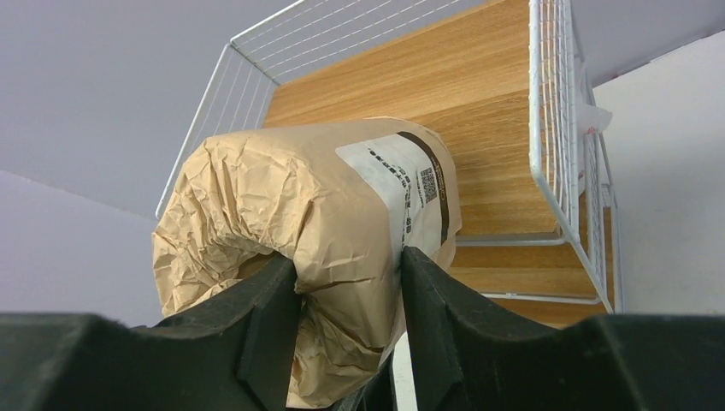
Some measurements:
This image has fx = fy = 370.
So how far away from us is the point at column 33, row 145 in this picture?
0.675 m
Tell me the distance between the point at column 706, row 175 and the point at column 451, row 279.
0.587 m
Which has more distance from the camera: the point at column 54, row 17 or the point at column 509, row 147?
the point at column 54, row 17
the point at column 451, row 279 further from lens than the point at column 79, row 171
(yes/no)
no
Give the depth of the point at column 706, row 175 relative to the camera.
0.490 m
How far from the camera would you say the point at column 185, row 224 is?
0.137 m
